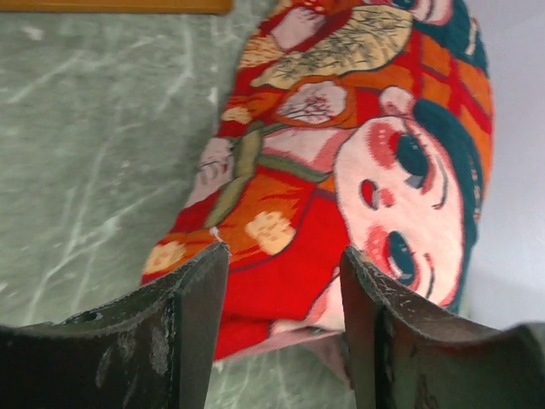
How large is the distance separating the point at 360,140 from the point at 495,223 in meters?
0.612

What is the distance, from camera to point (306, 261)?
0.894 ft

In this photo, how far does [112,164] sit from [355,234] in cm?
24.2

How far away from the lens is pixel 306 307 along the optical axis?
26.4 cm

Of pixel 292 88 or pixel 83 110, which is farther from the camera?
pixel 292 88

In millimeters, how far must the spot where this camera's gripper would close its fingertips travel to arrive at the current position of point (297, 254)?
126

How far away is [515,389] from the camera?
0.114ft

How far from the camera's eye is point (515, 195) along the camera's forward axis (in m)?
0.748

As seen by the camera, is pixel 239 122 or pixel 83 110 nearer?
pixel 83 110

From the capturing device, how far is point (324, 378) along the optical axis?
489 mm

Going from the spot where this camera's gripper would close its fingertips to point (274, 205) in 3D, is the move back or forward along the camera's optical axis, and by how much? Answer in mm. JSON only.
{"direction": "forward", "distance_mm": 142}

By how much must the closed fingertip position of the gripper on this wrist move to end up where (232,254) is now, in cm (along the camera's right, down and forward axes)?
(-3.3, 1.8, 12.1)

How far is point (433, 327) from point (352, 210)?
238mm

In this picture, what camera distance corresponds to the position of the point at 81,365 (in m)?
0.051

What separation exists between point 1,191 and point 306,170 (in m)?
0.250

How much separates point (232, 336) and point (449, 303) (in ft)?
0.731

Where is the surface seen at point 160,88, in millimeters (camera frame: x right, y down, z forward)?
(-121, -126, 407)

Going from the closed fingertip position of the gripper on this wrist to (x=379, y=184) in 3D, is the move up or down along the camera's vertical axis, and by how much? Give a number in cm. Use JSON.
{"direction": "up", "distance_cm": 3.6}

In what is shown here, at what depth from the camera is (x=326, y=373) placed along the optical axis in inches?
19.42

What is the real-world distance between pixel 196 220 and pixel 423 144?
236mm

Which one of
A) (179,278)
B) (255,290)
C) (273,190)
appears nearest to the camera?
(179,278)

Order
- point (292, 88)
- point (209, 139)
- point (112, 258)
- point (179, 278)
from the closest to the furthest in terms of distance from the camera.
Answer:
point (179, 278) < point (112, 258) < point (292, 88) < point (209, 139)

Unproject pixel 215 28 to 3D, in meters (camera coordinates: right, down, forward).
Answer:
(-0.069, -0.218, 0.461)

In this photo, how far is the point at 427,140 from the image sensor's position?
369 mm

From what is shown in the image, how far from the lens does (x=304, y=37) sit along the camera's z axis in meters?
0.448

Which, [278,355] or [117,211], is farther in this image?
[278,355]

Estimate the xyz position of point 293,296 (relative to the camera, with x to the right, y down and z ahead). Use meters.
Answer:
(0.015, 0.066, 0.263)
